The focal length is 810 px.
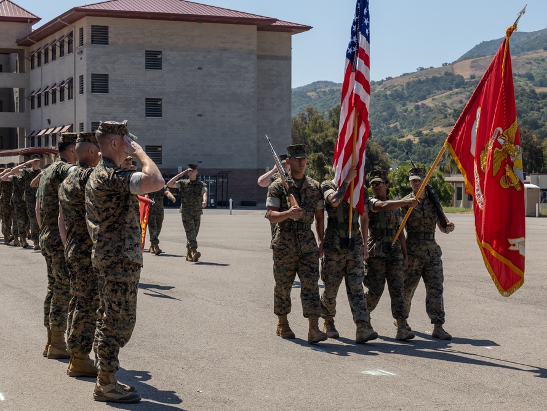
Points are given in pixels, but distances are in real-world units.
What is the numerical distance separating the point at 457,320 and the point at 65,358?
5.24m

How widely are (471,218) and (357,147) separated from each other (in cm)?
3576

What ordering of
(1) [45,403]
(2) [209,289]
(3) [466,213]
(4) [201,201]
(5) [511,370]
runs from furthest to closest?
(3) [466,213], (4) [201,201], (2) [209,289], (5) [511,370], (1) [45,403]

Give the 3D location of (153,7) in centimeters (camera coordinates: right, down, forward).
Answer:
(-862, -1419, 5810)

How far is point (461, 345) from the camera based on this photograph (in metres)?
8.99

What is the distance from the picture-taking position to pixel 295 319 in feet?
34.3

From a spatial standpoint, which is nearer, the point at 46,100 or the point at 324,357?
the point at 324,357

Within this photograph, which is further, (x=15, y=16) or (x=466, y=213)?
(x=15, y=16)

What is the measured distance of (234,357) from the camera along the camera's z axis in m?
8.10

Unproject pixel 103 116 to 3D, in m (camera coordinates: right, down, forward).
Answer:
(-12.08, -6.35, 57.46)

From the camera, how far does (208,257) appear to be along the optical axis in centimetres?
1855

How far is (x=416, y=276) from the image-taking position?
9762 millimetres

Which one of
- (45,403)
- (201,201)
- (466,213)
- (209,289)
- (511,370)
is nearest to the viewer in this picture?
(45,403)

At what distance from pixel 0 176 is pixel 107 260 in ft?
39.2

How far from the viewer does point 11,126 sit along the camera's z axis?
70502 millimetres

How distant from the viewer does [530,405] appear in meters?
6.52

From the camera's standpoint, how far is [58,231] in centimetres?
790

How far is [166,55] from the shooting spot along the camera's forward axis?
57825 millimetres

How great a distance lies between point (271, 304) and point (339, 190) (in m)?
3.21

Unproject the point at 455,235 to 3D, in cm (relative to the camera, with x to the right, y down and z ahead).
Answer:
(623, 101, 2779)

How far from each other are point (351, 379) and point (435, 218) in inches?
124

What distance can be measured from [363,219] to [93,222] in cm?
368

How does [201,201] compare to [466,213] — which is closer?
[201,201]
